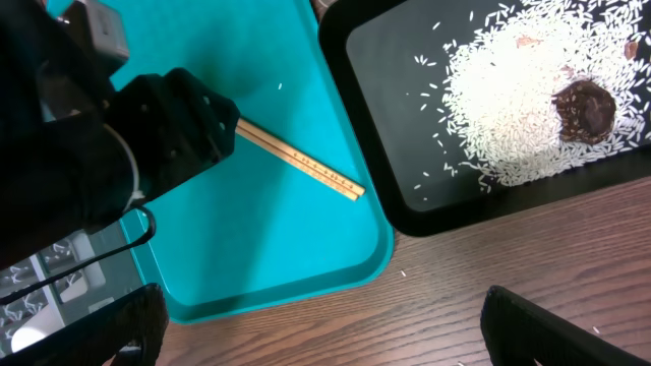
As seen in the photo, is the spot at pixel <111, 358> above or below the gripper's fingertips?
below
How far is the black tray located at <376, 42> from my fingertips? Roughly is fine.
23 centimeters
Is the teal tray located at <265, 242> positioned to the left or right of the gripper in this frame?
left
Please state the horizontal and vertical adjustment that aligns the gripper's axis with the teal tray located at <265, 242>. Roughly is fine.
6 centimeters left, then 13 centimeters down
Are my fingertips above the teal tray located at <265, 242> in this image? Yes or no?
no
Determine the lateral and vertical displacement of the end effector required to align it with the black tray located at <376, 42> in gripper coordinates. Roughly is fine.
4 centimeters right, then 6 centimeters up
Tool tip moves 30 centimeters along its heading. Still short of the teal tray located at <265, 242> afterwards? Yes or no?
no
